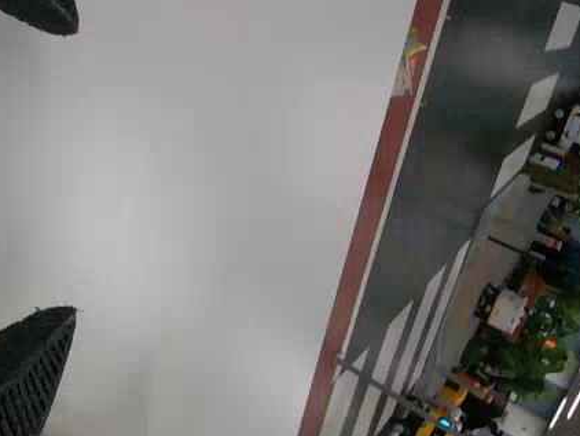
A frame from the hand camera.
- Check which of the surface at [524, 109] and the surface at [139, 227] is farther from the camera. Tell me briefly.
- Probably the surface at [524, 109].
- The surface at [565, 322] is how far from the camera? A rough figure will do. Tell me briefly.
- Depth: 12.1 meters.
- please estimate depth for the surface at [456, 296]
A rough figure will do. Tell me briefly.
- 7.4 meters, roughly.
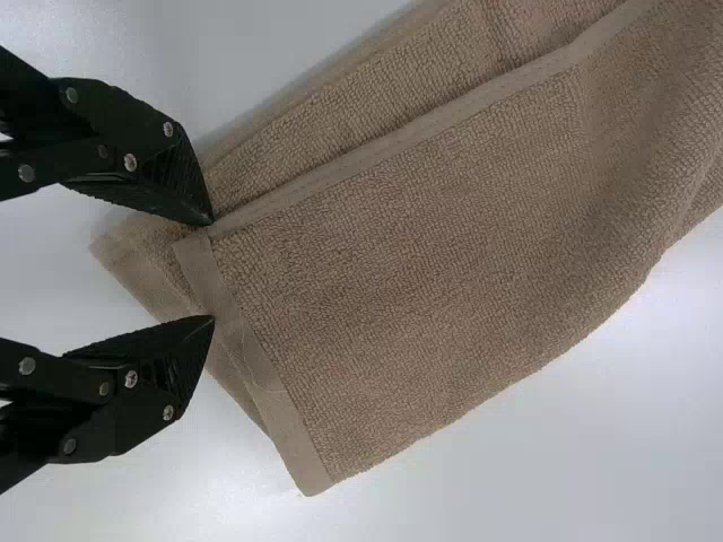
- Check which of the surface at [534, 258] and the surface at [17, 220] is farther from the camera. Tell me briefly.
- Probably the surface at [534, 258].
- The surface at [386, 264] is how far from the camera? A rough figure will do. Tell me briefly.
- Depth: 0.2 meters.
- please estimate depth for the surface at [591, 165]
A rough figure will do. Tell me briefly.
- 0.2 meters, roughly.
